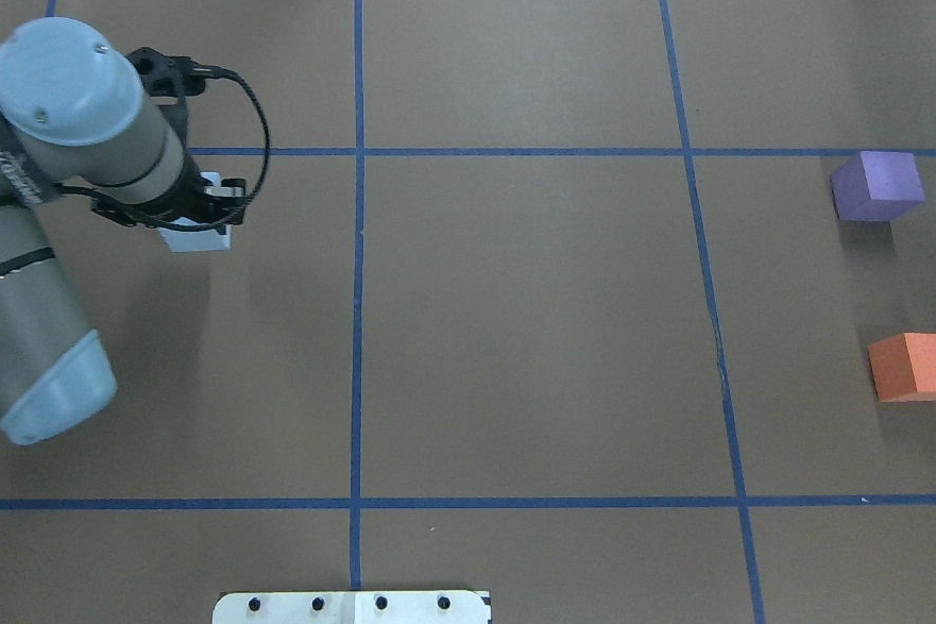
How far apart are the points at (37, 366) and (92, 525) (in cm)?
35.9
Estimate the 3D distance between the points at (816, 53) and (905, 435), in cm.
47.5
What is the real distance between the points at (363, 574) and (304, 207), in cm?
39.8
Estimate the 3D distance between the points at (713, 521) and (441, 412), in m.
0.295
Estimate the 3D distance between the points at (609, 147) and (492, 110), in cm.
14.9
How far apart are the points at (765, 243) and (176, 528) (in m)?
0.719
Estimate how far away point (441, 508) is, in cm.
75.8
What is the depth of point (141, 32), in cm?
95.7
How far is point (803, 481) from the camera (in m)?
0.769
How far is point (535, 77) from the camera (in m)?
0.939
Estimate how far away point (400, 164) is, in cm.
89.4
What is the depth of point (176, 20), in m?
0.964
